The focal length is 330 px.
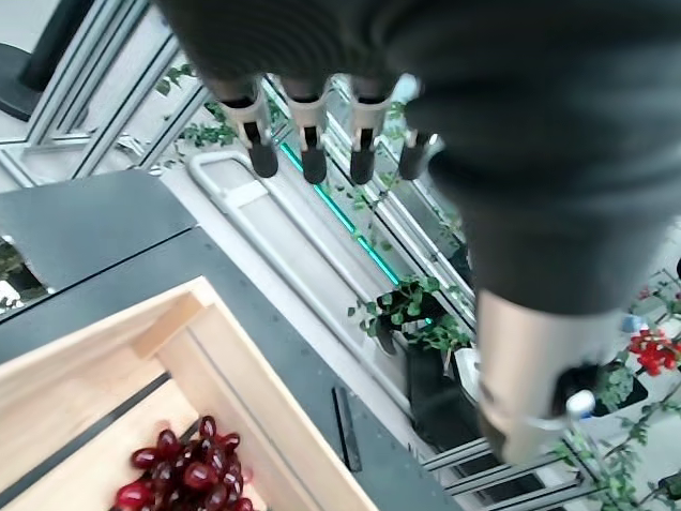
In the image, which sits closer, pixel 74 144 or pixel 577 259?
pixel 577 259

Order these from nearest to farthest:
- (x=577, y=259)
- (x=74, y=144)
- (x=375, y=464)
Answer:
(x=577, y=259)
(x=375, y=464)
(x=74, y=144)

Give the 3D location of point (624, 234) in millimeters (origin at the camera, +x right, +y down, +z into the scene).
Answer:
(45, -3, 53)

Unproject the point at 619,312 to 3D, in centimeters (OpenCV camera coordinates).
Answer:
(5.3, 1.1, 6.2)

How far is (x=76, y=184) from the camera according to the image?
0.517m

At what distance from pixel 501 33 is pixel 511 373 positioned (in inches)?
2.60

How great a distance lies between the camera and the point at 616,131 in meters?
0.046

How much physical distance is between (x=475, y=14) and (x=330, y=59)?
0.109 feet

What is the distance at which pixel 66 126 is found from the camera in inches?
40.91

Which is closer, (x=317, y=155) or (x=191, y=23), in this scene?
(x=191, y=23)

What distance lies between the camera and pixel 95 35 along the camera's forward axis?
0.896m

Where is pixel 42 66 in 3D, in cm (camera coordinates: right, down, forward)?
(-101.1, -63.8, 117.2)

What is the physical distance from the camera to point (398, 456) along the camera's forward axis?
66.1cm

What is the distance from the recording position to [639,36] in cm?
4.1

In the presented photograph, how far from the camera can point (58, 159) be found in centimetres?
104.3

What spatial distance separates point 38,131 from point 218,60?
50.20 inches

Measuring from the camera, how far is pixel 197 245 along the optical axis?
62.1 centimetres

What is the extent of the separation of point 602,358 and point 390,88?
11.1cm

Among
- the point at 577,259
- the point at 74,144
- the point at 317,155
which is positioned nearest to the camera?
the point at 577,259

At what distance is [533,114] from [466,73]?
1.2 centimetres

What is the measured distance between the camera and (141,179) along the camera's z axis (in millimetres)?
630

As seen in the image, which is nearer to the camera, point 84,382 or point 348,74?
point 348,74

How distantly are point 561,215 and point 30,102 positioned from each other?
1.548 meters
